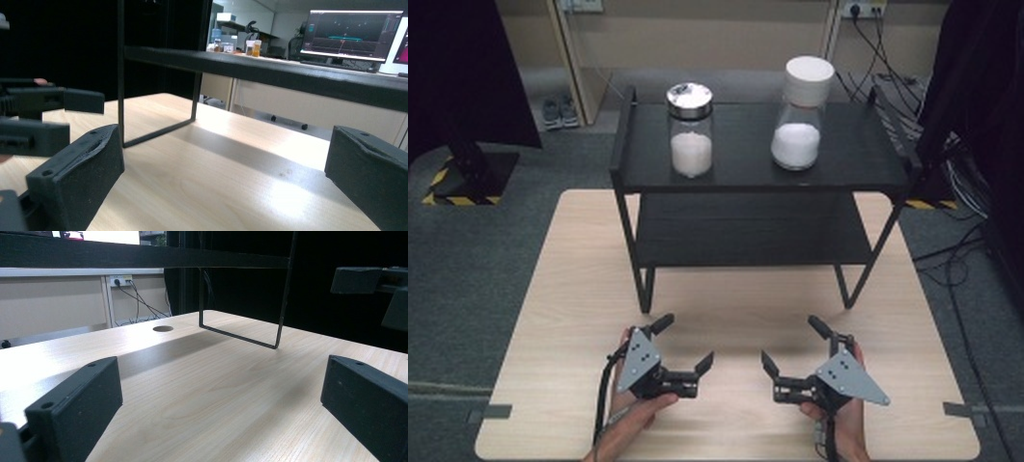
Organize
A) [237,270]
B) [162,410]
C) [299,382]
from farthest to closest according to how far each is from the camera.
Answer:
[237,270]
[299,382]
[162,410]

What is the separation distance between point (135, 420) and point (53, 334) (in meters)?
1.571

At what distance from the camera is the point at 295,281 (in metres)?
1.074

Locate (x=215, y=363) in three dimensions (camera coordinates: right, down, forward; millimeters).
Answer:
(18, 27, 340)

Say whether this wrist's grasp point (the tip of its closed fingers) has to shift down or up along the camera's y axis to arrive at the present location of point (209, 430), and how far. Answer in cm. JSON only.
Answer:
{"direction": "down", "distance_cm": 7.4}

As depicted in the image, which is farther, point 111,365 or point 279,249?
point 279,249

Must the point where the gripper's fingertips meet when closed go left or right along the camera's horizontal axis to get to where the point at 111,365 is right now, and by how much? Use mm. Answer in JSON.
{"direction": "left", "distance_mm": 46}

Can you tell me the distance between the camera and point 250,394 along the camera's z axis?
0.263 m

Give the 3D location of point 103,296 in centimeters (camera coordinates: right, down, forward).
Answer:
(-74.9, -37.3, 155.3)

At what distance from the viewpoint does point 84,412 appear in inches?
2.51

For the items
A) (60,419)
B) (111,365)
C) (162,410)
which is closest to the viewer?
(60,419)

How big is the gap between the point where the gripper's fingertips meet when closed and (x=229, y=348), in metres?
0.294

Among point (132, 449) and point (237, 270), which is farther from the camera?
point (237, 270)

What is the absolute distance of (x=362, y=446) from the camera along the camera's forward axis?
19.1 cm

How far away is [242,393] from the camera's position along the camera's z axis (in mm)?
264

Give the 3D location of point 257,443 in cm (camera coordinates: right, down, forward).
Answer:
(4.9, 8.8, 19.1)

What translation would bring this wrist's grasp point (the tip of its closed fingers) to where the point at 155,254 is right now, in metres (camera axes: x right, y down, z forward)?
(-0.049, -0.082, 0.055)

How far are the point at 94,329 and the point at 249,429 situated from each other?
1673mm

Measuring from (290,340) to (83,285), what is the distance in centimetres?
147.6

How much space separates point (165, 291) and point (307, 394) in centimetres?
181.3

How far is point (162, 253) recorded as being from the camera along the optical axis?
0.568 feet

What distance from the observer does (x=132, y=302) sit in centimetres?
174.7

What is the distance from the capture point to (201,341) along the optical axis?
0.435m

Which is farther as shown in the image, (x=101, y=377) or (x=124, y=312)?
(x=124, y=312)

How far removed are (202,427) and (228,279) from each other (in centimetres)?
128.8

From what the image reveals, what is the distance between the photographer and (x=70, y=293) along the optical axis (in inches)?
55.07

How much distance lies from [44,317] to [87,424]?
1.639 m
